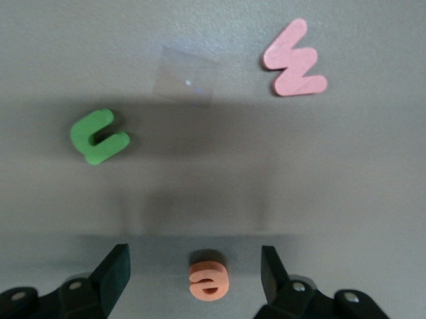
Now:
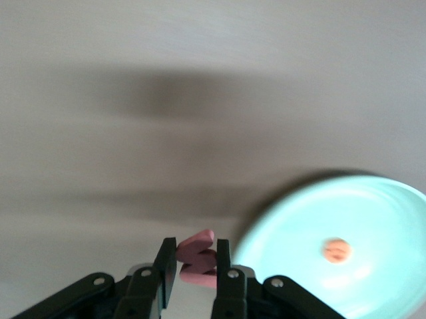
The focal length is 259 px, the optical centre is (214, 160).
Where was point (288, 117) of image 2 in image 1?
out of view
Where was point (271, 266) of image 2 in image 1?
out of view
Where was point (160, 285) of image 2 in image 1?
on the gripper
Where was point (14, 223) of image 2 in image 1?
[235, 99]
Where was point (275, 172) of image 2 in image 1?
out of view
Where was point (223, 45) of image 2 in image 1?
out of view
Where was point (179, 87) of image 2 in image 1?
out of view
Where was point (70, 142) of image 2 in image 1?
out of view
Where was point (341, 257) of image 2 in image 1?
out of view
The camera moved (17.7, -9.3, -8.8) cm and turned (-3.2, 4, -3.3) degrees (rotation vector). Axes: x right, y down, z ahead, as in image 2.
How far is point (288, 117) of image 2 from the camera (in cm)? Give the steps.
Same point in image 1: out of view, so can't triangulate
Depth ≈ 20.6 cm
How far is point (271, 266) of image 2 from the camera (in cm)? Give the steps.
Same point in image 1: out of view, so can't triangulate
Depth ≈ 25.1 cm
